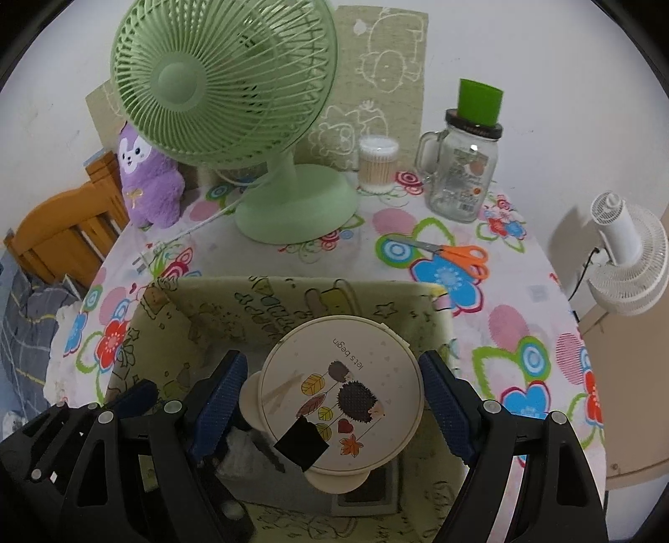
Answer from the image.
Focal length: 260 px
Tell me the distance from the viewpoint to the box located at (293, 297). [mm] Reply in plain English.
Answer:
Maybe 150 mm.
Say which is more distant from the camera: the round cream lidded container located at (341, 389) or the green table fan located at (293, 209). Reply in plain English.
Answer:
The green table fan is further away.
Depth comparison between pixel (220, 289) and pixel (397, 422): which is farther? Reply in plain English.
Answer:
Looks like pixel (220, 289).
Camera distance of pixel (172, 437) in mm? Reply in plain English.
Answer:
The camera is 55 mm from pixel (172, 437).
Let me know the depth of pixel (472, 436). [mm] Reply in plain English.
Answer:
About 61 mm from the camera.
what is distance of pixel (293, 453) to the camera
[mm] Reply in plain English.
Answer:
About 91 mm from the camera.
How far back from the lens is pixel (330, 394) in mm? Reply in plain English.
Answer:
Maybe 104 mm.
